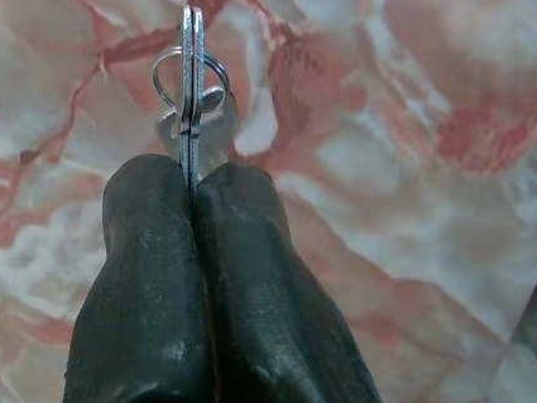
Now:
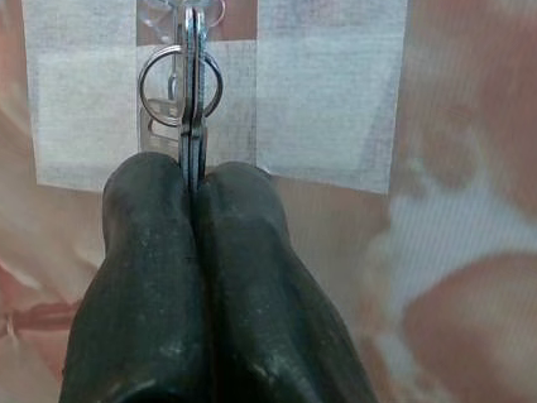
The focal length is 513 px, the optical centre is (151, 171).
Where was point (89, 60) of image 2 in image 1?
out of view
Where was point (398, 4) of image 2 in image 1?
out of view
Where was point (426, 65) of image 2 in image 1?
out of view
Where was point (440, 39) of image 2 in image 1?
out of view
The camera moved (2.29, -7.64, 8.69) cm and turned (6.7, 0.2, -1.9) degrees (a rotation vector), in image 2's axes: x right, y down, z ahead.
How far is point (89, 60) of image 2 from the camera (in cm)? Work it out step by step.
Match in image 1: out of view, so can't triangulate
Depth by eye ≈ 14.0 cm
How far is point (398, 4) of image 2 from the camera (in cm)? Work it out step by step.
Match in image 1: out of view, so can't triangulate
Depth by eye ≈ 11.6 cm
